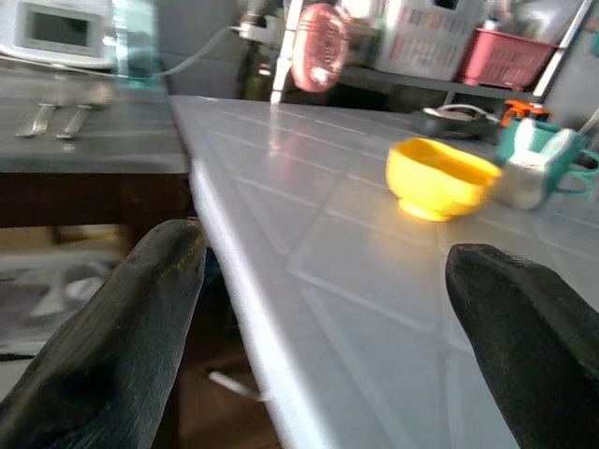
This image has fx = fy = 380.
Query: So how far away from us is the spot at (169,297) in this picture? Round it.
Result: roughly 0.07 meters
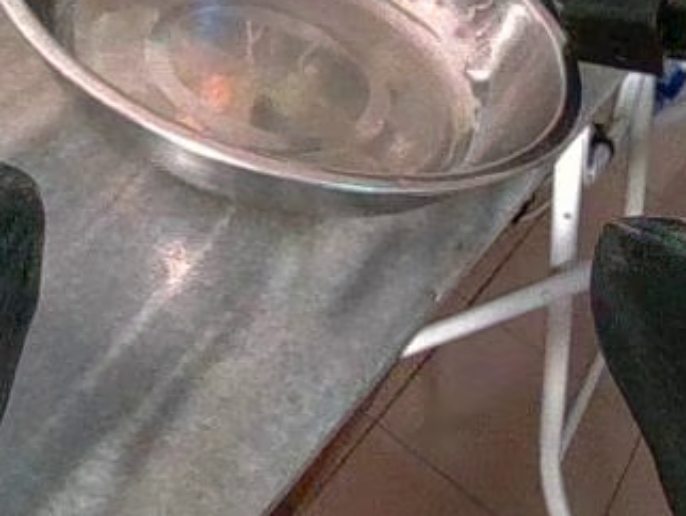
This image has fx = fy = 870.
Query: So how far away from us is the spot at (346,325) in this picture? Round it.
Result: roughly 0.19 meters
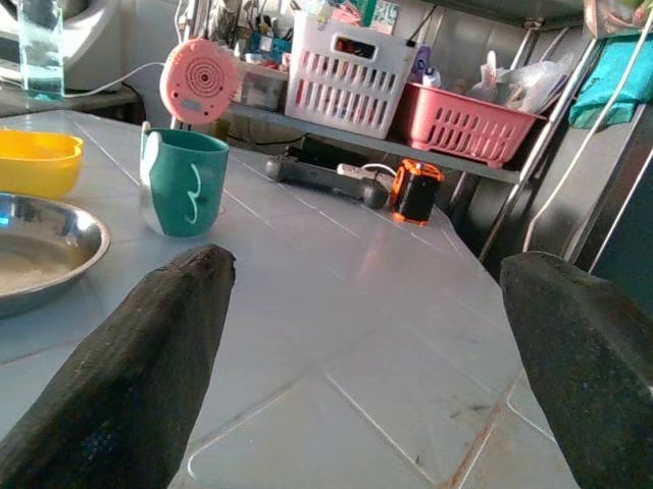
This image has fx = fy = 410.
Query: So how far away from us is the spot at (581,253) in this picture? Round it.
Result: roughly 0.73 meters
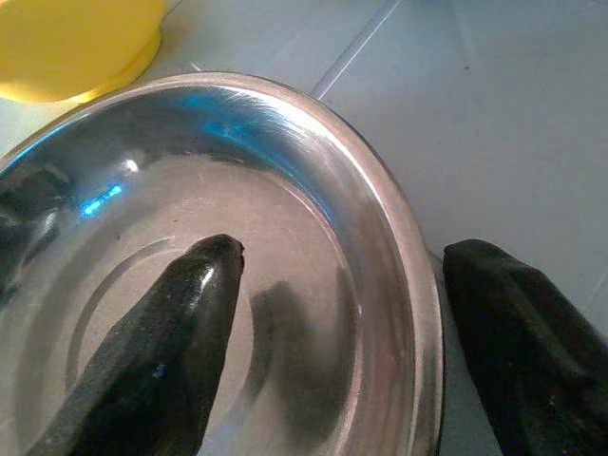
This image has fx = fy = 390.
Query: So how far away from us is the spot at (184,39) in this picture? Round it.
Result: roughly 0.19 meters
